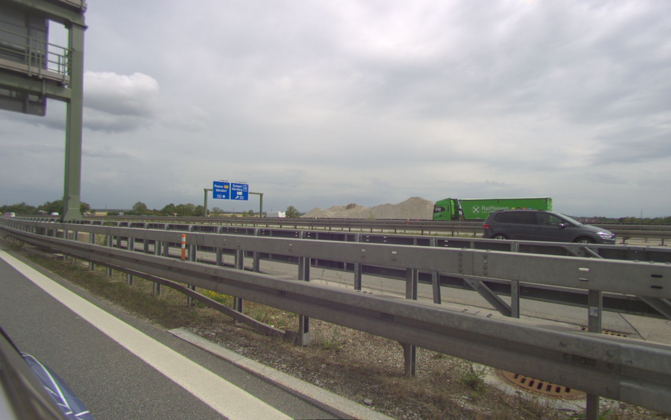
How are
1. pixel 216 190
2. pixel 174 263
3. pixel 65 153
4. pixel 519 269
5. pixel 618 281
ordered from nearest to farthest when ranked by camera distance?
pixel 618 281, pixel 519 269, pixel 174 263, pixel 65 153, pixel 216 190

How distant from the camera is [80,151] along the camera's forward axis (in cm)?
1357

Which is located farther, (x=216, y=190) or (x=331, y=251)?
(x=216, y=190)

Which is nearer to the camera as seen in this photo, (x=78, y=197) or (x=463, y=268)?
(x=463, y=268)

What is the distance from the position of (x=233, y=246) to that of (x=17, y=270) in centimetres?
776

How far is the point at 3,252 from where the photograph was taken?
43.5ft

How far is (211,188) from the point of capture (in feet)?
257

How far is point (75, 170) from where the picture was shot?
13.4 meters

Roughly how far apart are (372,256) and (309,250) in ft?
10.3

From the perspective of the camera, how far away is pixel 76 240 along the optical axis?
31.7 feet

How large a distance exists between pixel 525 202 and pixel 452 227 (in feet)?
93.6

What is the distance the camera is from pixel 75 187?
44.0 ft

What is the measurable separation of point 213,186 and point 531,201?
6370 cm

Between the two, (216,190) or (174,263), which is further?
(216,190)

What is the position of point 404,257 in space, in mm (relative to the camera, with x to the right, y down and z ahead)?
(2497, 1590, 11730)

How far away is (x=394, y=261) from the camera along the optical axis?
1087 cm

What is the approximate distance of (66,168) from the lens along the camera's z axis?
13.2 m

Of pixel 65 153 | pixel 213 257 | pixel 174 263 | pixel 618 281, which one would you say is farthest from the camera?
pixel 65 153

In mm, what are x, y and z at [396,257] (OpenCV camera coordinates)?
(2259, 1603, 11903)

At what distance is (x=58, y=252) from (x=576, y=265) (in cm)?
1354

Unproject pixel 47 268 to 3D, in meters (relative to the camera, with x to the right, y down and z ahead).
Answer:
(-7.58, 1.55, 9.33)

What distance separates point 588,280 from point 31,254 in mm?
17020

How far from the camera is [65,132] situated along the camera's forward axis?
1345cm
